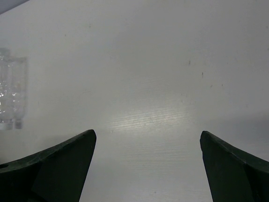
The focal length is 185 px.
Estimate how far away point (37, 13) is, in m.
0.516
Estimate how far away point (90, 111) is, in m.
0.453
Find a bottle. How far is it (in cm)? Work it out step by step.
Pixel: (13, 89)
Edges: (17, 57), (20, 129)
Apparent size = √((20 − 17)² + (129 − 57)²) = 72 px
Physical size ≈ 21.4 cm
Depth = focal length × physical size / apparent size = 185 × 21.4 / 72 = 55.0 cm
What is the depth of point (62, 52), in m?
0.484
